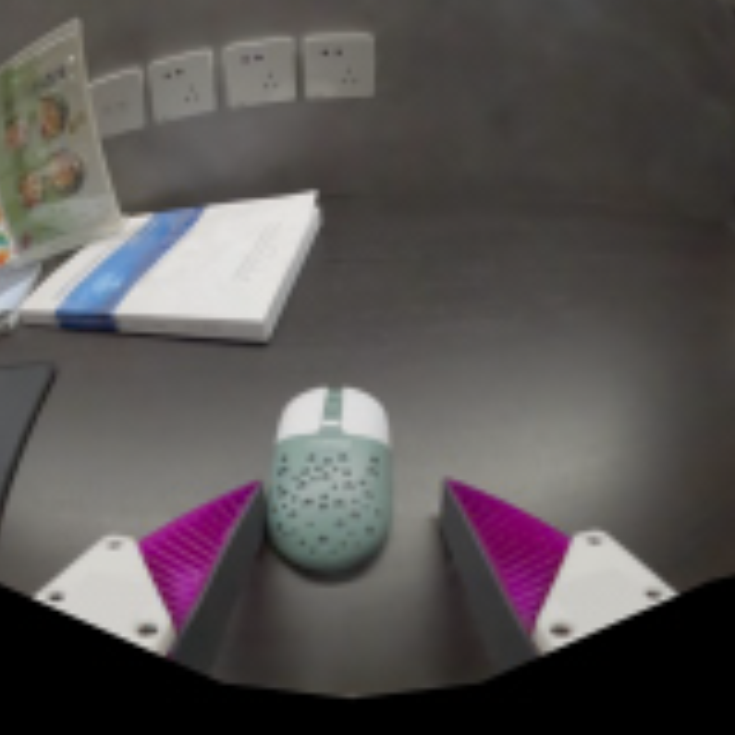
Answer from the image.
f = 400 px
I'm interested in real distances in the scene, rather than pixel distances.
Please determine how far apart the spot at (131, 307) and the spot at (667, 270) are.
~60.8 cm
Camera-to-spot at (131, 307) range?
~29.7 cm
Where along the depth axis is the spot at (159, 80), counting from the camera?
~36.4 cm
